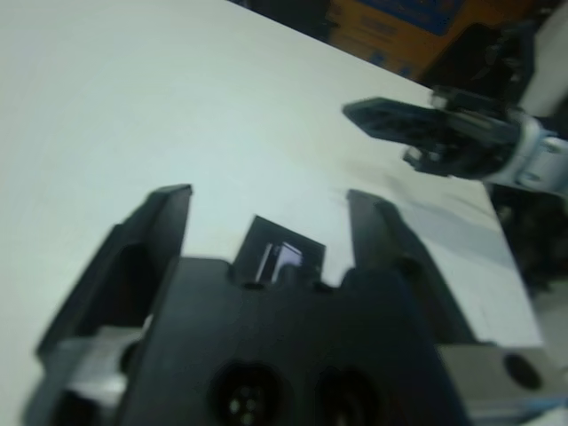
estimated depth of the spot at <222, 43>: 48.0 cm.
depth separation the spot at <63, 228> to the spot at <249, 146>: 11.4 cm.
the spot at <110, 27> or the spot at <94, 149> nearer camera: The spot at <94, 149>.
greater camera distance (the spot at <500, 260>, the spot at <245, 113>): The spot at <245, 113>.
the spot at <245, 113> distance from the spot at <110, 27>: 27.7 cm.
